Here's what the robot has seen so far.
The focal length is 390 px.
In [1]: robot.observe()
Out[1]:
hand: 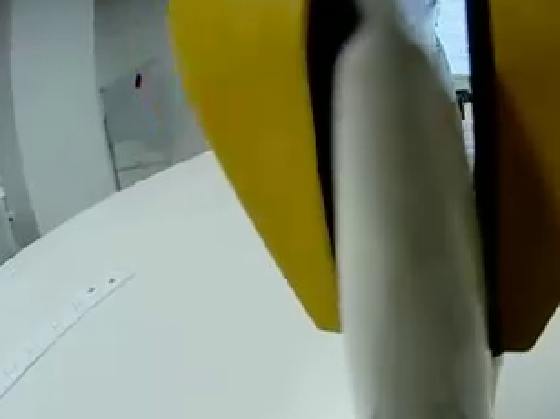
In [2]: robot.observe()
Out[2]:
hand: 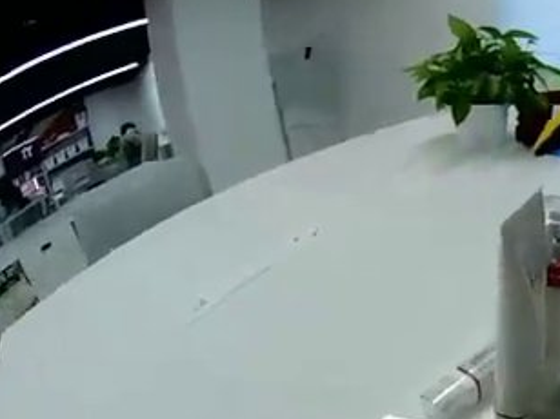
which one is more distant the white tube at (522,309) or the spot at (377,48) The spot at (377,48) is farther.
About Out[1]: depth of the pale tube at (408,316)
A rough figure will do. Estimated at 46 mm.
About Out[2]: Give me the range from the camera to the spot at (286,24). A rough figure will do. About 3209 mm from the camera.
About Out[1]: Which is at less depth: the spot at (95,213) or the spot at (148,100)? The spot at (95,213) is in front.
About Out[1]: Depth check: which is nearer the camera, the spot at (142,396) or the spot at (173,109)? Should be the spot at (142,396).
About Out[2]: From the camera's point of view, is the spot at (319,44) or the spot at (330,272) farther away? Probably the spot at (319,44).
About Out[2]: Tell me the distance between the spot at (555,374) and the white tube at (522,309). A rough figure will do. Somewhere around 121 mm.
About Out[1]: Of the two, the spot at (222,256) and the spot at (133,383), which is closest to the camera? The spot at (133,383) is in front.
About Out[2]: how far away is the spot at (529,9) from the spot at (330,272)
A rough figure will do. That's roughly 2071 mm.
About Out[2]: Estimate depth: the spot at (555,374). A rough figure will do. It's 213 mm away.
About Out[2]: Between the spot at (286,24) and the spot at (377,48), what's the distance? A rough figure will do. Roughly 1043 mm in a straight line.
